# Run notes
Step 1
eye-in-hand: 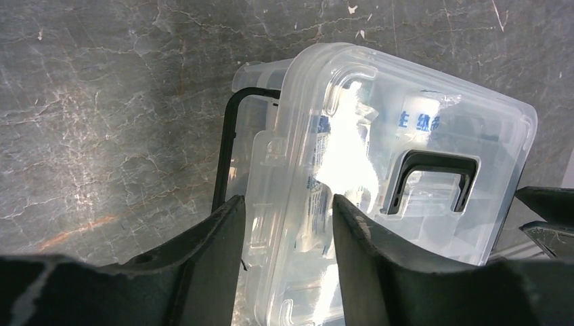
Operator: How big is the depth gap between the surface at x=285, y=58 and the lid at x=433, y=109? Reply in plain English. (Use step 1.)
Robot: The surface at x=285, y=58 is farther from the camera than the lid at x=433, y=109 by 8.8 cm.
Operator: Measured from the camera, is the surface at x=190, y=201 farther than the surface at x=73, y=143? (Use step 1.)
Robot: Yep.
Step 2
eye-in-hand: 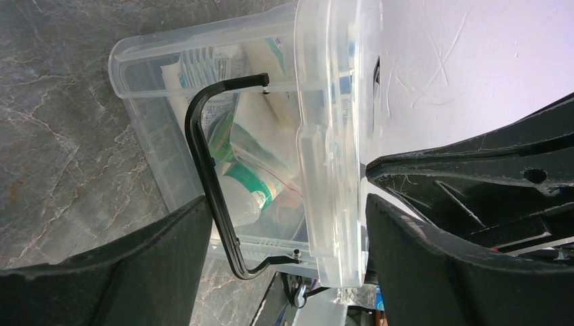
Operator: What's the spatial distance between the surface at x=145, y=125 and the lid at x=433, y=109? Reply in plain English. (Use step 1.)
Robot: From the surface at x=145, y=125 to the lid at x=433, y=109 it is 20.2 cm.
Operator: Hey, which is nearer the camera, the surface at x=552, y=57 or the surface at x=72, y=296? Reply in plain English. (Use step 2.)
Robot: Between the surface at x=552, y=57 and the surface at x=72, y=296, the lens is nearest to the surface at x=72, y=296.
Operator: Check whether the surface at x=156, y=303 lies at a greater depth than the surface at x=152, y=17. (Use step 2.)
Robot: Nope.
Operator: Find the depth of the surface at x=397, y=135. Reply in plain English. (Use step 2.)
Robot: The z-distance from the camera to the surface at x=397, y=135 is 67.5 cm.
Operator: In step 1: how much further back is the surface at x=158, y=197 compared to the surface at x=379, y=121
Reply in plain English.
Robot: The extra depth of the surface at x=158, y=197 over the surface at x=379, y=121 is 8.5 cm.
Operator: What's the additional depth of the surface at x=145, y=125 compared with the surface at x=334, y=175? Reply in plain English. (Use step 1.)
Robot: How much farther the surface at x=145, y=125 is than the surface at x=334, y=175 from the camera: 7.1 cm.
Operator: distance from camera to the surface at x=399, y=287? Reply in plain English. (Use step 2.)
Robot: The estimated depth of the surface at x=399, y=287 from the camera is 10.2 cm.
